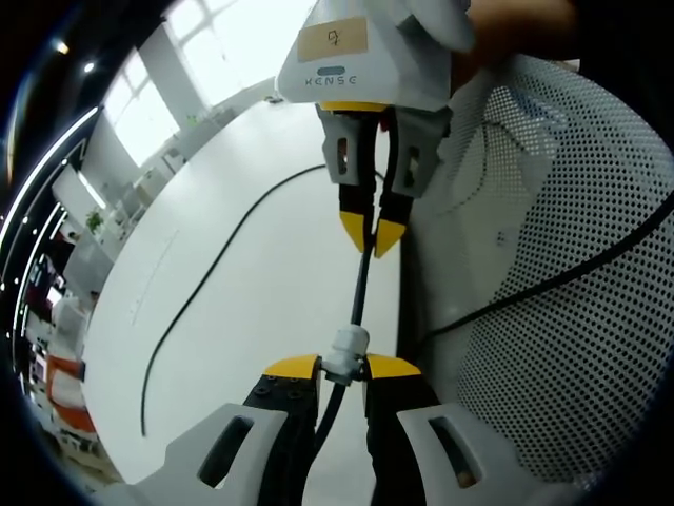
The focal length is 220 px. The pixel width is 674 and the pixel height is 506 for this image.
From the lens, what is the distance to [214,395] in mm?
209

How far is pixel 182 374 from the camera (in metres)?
0.235

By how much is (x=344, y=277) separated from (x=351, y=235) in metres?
0.096

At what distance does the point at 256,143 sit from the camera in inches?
26.47

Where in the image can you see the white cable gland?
[347, 353]

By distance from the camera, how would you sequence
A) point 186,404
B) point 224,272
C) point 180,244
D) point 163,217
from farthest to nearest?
1. point 163,217
2. point 180,244
3. point 224,272
4. point 186,404

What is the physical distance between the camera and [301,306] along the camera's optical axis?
0.256 metres

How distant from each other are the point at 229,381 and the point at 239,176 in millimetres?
508

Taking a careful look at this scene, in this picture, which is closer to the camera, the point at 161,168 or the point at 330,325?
the point at 330,325

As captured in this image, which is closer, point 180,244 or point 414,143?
point 414,143

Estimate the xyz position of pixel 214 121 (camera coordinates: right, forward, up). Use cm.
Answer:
(-92.1, 122.2, 96.9)

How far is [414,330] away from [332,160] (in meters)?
0.173

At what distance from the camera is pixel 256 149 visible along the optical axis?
633mm

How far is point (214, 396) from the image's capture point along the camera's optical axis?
208 mm

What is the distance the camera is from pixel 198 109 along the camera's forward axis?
1.758 meters

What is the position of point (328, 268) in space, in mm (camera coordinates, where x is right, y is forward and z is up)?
(-16, 277, -17)

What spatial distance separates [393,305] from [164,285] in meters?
0.458

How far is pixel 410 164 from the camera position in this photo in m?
0.124
